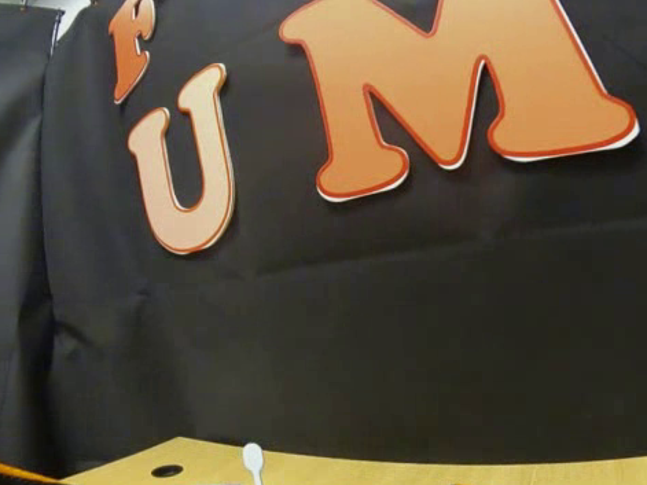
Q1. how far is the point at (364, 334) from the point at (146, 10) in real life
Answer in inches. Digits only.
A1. 34.2

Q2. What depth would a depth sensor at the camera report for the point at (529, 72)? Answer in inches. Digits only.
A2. 15.2

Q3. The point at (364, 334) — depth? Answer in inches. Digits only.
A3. 20.7

